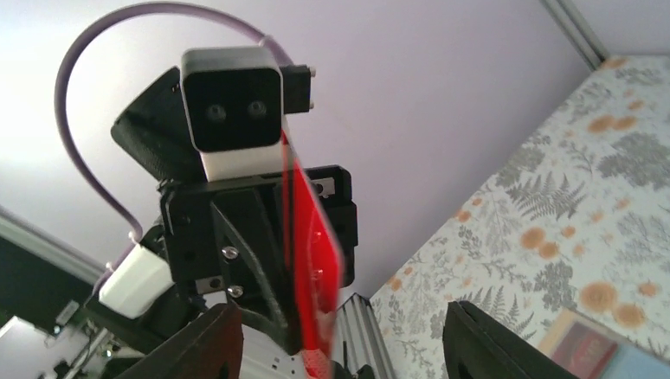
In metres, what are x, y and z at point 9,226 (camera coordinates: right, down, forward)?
(-0.629, 0.071, 0.720)

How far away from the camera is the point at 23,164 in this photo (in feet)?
2.279

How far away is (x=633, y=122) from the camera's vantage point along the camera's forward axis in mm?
578

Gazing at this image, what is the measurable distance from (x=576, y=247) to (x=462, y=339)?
0.544 meters

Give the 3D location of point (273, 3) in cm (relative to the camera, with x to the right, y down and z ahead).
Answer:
(-10.7, -32.7, 65.0)

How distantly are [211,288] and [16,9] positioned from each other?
697mm

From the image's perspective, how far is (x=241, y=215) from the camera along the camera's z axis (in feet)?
0.523

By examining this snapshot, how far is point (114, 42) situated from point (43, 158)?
0.861 ft

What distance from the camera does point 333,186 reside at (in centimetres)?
20.8

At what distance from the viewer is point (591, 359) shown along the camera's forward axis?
16.29 inches

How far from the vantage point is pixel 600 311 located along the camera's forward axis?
1.462ft

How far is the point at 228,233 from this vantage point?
0.160 metres

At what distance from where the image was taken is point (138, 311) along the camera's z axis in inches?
17.71

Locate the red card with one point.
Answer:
[315, 238]

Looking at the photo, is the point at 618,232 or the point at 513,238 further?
the point at 513,238

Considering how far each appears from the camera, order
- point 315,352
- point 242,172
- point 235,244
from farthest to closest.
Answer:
1. point 242,172
2. point 235,244
3. point 315,352

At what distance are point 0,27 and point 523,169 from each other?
3.098 feet

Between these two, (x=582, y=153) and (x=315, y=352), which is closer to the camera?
(x=315, y=352)
